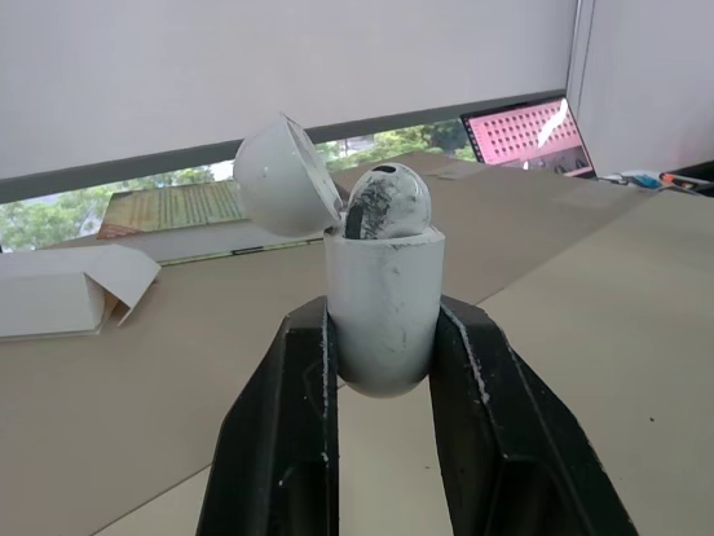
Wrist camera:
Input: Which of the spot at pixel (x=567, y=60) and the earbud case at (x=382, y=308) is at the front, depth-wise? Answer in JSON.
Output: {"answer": "earbud case at (x=382, y=308)"}
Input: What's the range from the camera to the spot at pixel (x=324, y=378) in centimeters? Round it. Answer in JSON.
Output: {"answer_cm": 7}
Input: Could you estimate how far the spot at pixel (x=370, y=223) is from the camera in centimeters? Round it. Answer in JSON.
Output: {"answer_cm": 8}
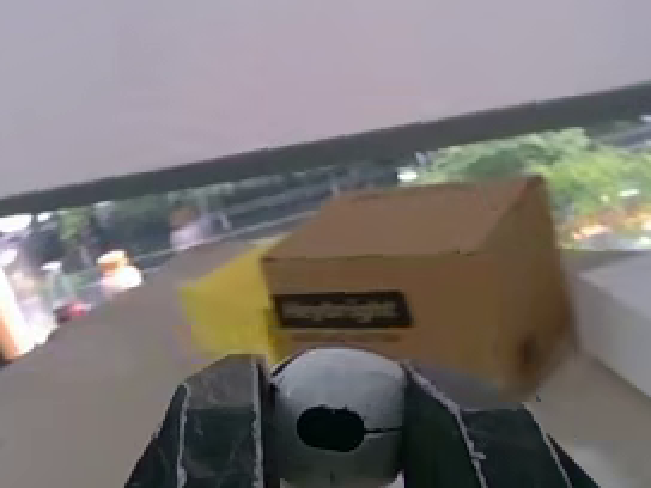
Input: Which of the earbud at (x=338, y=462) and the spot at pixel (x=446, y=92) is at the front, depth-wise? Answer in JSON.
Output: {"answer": "earbud at (x=338, y=462)"}
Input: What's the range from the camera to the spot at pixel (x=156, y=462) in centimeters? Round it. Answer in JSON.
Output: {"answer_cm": 7}
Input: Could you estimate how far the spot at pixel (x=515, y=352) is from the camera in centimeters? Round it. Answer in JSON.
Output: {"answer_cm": 47}
